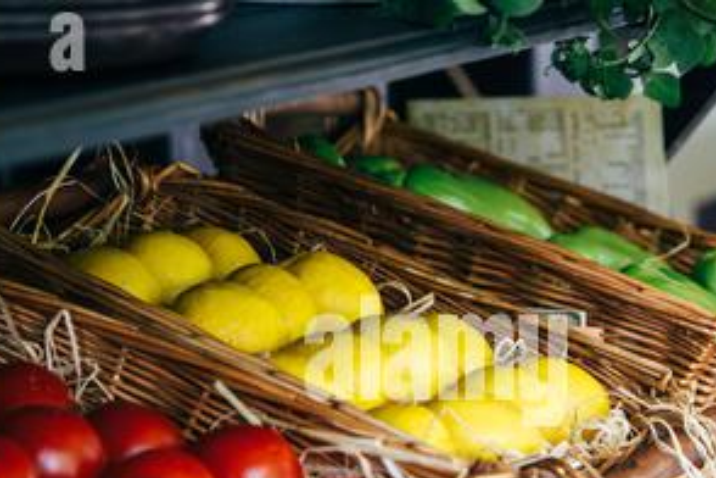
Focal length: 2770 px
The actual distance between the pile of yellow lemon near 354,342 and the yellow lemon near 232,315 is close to 0.08 m.
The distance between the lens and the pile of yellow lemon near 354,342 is 1.81 m.
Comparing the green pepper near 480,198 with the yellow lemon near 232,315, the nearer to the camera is the yellow lemon.
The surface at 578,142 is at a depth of 2.24 m.
